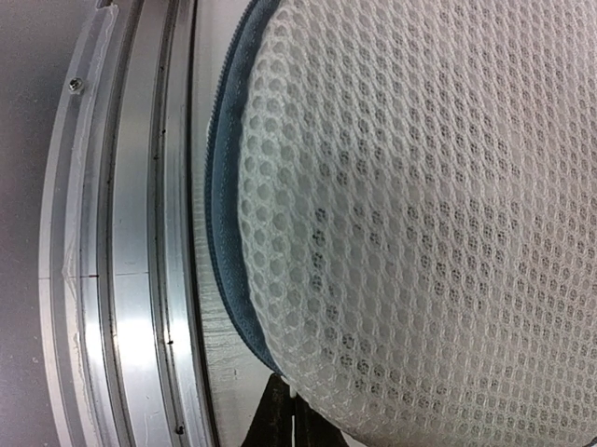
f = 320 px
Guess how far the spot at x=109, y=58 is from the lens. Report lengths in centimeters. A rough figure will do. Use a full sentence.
The distance from the camera to the spot at x=109, y=58 is 17 cm.
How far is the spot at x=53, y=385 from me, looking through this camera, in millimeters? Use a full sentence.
The distance between the lens and the spot at x=53, y=385 is 122 mm.
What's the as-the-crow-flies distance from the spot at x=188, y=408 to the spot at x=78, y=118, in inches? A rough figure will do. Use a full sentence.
The spot at x=188, y=408 and the spot at x=78, y=118 are 7 in apart.
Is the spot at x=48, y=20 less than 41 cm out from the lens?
yes
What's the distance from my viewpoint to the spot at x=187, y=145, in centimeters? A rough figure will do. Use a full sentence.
The camera is separated from the spot at x=187, y=145 by 17 cm.
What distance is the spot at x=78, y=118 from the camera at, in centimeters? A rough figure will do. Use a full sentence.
In this image, the depth of the spot at x=78, y=118 is roughly 16 cm.
